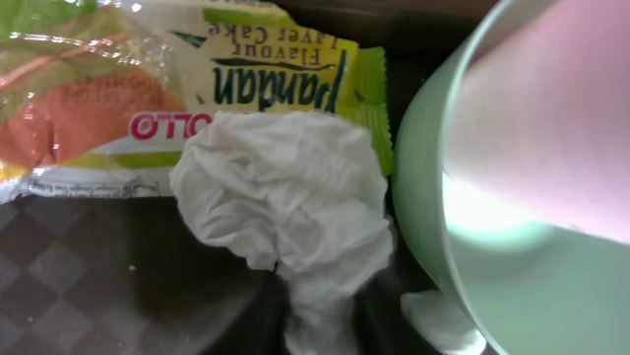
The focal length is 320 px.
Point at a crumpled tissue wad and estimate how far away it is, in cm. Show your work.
Pixel: (285, 201)
Opposite edges: (194, 234), (390, 232)
Apparent span = √((390 - 194)² + (234 - 232)²) = 196 px
Actual span ≈ 5.2 cm
Depth = focal length × actual span / apparent span = 320 × 5.2 / 196 = 8.5 cm
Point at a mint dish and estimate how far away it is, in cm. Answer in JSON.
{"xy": [463, 257], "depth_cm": 12.9}
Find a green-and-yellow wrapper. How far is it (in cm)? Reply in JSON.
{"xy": [148, 89], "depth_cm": 8.5}
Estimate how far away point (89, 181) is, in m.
0.09
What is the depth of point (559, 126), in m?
0.07
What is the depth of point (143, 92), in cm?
8.5
